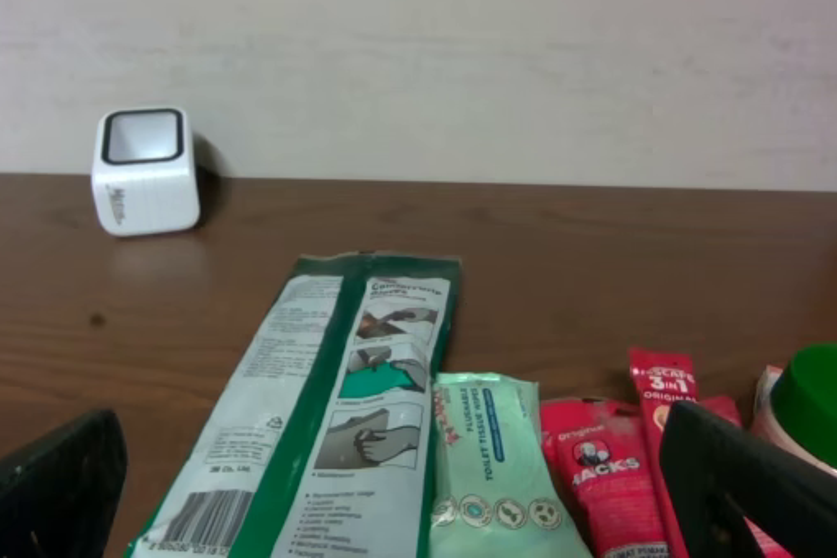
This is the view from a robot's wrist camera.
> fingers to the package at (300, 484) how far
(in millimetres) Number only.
176
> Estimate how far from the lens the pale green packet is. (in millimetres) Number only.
230
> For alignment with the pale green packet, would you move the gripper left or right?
right
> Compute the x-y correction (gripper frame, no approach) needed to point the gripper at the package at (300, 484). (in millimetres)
left by 41, down by 129
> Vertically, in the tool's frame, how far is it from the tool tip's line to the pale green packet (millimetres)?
down by 124
